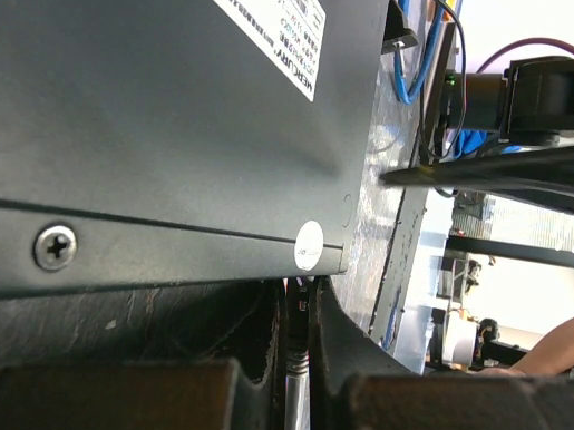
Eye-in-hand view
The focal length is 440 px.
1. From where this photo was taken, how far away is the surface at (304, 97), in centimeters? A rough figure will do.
Close to 10 cm.
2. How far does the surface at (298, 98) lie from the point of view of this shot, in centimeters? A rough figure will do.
I'd estimate 10 cm.
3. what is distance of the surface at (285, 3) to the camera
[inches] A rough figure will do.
Approximately 3 in.
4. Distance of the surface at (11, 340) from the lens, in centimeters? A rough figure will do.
I'd say 7 cm.
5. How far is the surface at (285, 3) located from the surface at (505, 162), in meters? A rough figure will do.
Straight line: 0.06 m.
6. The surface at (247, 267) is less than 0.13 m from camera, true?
Yes.
